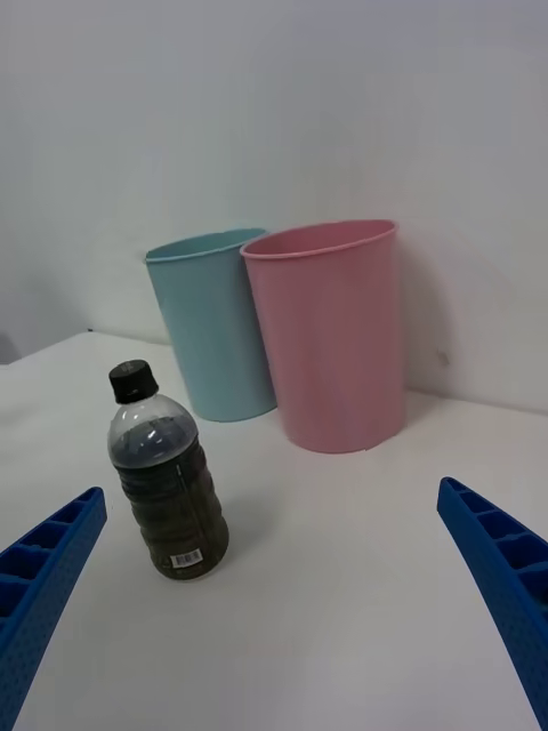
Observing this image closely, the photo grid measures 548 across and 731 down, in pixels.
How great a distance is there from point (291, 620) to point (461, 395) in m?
0.341

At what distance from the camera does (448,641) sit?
287mm

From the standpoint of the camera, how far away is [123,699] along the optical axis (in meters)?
0.291

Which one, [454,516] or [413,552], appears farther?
[413,552]

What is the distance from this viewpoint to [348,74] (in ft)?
1.512

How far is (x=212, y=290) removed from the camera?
1.671 feet

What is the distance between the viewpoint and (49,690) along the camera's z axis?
306mm

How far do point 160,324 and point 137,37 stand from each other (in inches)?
18.17

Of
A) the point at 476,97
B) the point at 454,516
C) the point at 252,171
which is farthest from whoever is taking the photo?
the point at 252,171

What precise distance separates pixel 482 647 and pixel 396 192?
42.0 cm

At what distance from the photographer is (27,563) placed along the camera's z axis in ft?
0.361

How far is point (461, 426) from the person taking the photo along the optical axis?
1.605ft

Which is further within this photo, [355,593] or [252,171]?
[252,171]

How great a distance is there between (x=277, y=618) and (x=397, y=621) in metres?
0.084

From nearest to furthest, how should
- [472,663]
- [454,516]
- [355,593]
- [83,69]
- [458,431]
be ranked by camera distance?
1. [454,516]
2. [472,663]
3. [355,593]
4. [458,431]
5. [83,69]

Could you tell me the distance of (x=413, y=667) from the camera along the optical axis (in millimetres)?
277

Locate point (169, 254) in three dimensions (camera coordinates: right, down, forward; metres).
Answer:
(-0.134, -0.155, 0.605)

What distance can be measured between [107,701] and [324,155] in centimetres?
54.5

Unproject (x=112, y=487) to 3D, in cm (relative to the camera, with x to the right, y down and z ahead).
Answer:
(-17.7, 13.4, 50.5)

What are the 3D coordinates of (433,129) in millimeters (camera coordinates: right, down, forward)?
(161, -235, 435)

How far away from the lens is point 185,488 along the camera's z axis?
0.340m

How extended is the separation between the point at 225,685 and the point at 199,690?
0.017m

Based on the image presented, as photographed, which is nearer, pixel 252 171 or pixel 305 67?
pixel 305 67
